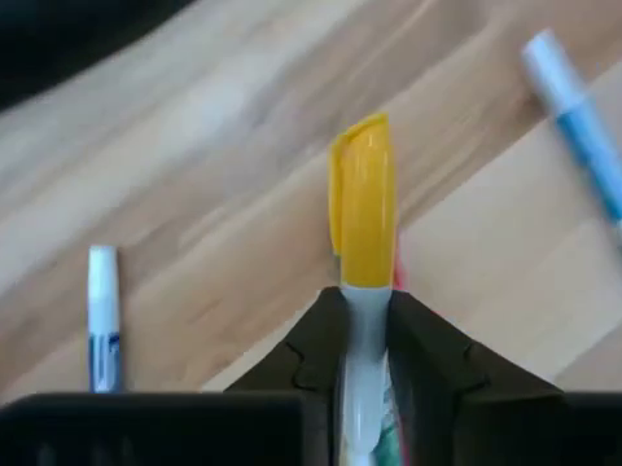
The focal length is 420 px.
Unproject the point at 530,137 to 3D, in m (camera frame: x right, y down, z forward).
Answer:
(0.089, -0.038, 0.165)

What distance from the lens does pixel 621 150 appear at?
16.7cm

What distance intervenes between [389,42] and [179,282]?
4.82 inches

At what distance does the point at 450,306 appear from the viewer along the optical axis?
16.4 cm

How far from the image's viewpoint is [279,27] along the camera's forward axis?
0.160 m

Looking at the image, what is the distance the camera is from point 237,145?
0.160m

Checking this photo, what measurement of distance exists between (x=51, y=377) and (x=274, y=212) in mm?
102

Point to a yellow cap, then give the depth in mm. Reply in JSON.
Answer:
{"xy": [363, 194], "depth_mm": 93}

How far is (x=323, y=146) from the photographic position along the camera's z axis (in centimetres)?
16.1

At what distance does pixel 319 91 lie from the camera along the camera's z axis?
0.161m

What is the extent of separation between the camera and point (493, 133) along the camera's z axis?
16.4 centimetres

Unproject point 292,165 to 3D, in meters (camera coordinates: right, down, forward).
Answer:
(-0.007, -0.026, 0.161)

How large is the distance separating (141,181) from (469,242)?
12.8cm

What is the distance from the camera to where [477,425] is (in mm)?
55

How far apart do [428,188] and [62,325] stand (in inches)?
5.79
